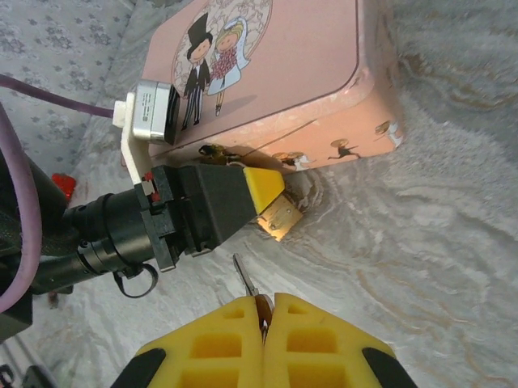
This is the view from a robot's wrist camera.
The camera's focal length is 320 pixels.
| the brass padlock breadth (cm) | 2.8 |
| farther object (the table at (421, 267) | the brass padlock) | brass padlock |
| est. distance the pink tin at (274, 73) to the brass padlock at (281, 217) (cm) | 10.0 |
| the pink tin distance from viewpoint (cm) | 20.3 |
